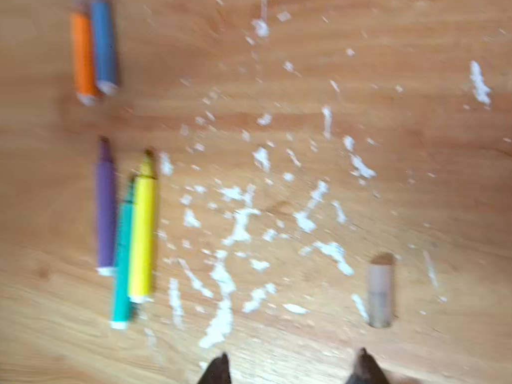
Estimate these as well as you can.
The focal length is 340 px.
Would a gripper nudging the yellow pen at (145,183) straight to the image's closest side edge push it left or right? left
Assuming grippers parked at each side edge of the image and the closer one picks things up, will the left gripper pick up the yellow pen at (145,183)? yes
